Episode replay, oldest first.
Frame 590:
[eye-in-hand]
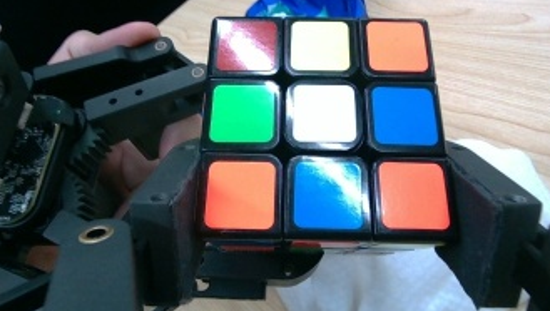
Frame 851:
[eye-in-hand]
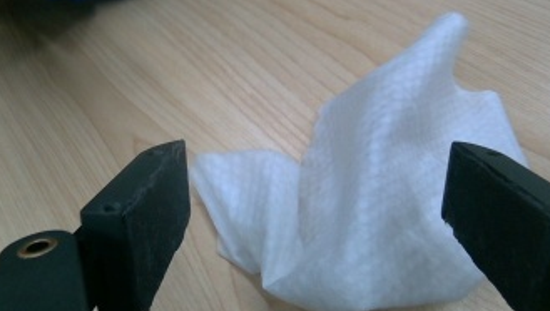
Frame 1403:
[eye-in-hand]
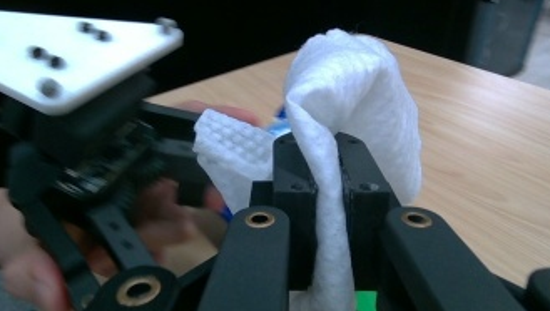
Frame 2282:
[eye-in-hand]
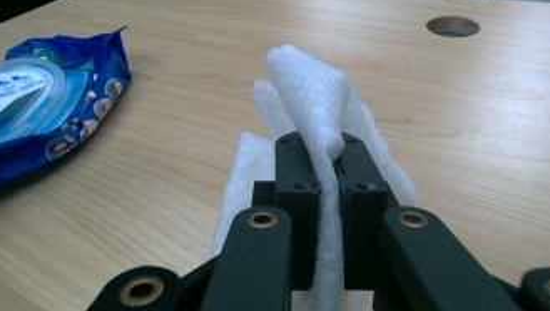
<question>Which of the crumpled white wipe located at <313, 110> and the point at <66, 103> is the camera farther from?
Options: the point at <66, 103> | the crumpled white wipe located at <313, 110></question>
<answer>the point at <66, 103></answer>
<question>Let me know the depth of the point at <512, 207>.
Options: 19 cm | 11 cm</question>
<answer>19 cm</answer>
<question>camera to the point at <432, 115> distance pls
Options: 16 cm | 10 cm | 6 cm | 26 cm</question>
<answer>26 cm</answer>
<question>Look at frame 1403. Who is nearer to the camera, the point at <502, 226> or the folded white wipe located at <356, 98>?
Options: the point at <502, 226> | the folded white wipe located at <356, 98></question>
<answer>the folded white wipe located at <356, 98></answer>
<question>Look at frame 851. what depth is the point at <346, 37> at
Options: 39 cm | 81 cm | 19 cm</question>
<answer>19 cm</answer>
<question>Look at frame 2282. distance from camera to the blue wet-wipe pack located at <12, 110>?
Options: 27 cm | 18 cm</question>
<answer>27 cm</answer>
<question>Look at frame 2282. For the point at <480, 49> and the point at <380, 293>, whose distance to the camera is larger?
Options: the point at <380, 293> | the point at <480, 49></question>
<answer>the point at <480, 49></answer>
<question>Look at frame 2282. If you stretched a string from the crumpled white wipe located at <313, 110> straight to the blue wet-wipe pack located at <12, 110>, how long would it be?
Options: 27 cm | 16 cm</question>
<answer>27 cm</answer>
